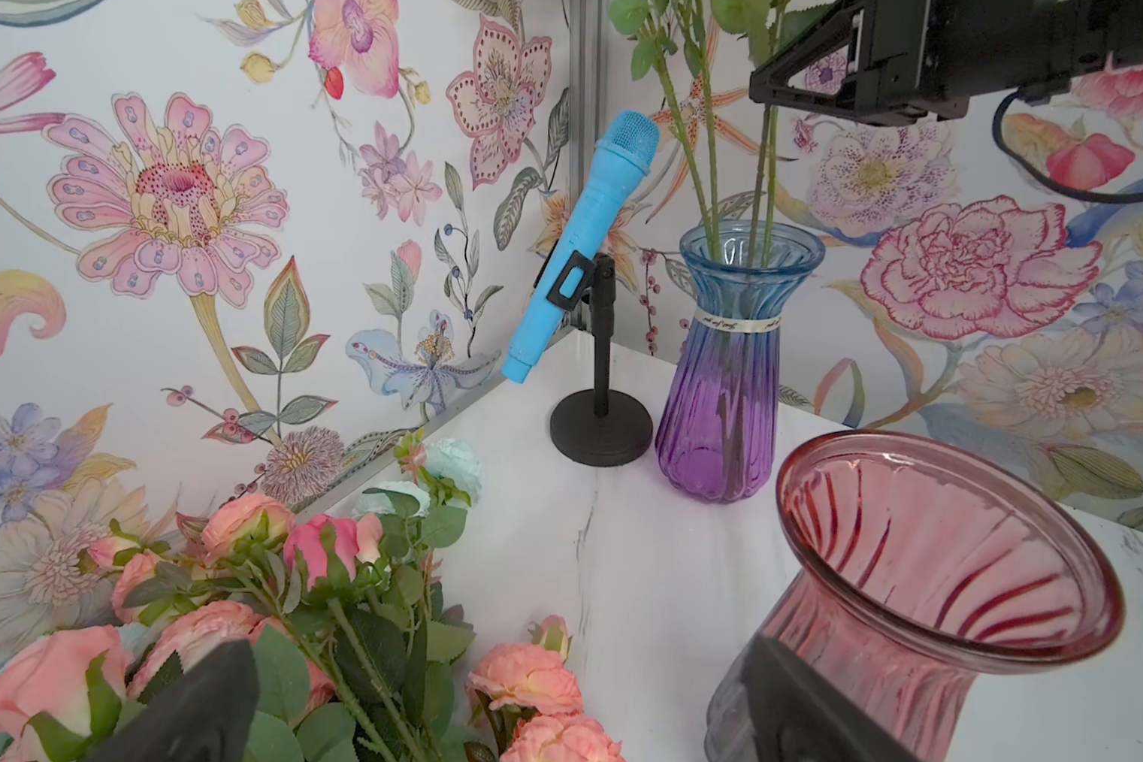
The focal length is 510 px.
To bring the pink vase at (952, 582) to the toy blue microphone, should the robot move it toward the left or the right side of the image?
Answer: left
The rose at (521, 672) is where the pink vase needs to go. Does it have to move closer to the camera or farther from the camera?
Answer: farther
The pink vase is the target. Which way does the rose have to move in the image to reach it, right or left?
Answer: right
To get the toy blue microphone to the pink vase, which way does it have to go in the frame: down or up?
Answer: down
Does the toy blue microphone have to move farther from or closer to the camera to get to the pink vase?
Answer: closer
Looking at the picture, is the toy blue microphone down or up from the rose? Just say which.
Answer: up
